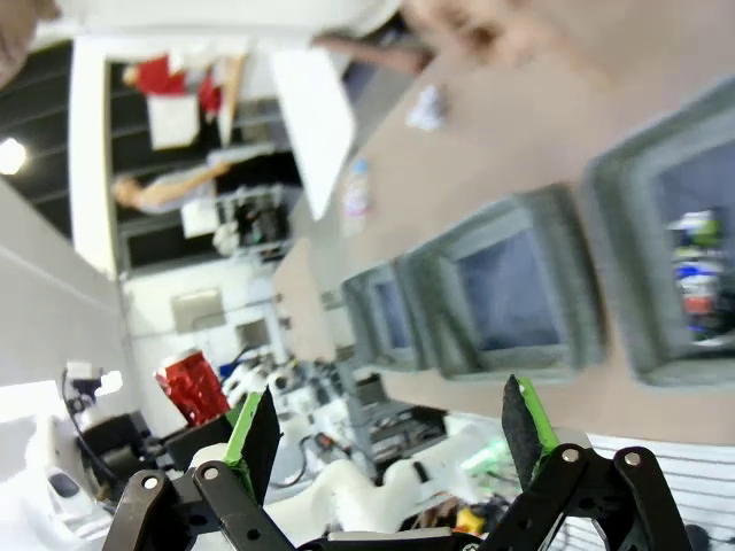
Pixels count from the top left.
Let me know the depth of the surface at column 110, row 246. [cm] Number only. 479.6
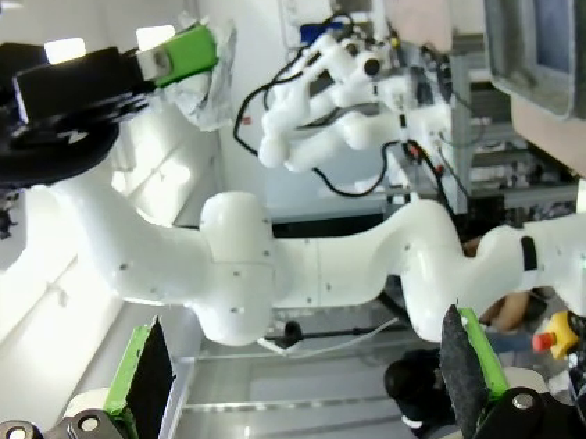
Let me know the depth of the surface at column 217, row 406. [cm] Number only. 401.1
